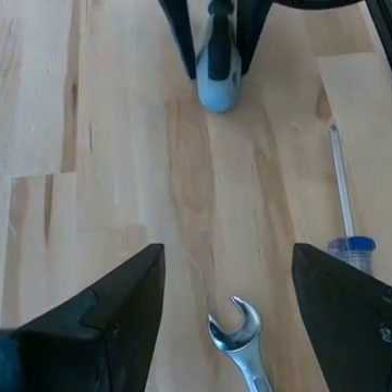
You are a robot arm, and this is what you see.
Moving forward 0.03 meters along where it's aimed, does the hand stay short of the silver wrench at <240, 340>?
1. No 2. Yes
2

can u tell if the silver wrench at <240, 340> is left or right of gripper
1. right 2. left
1

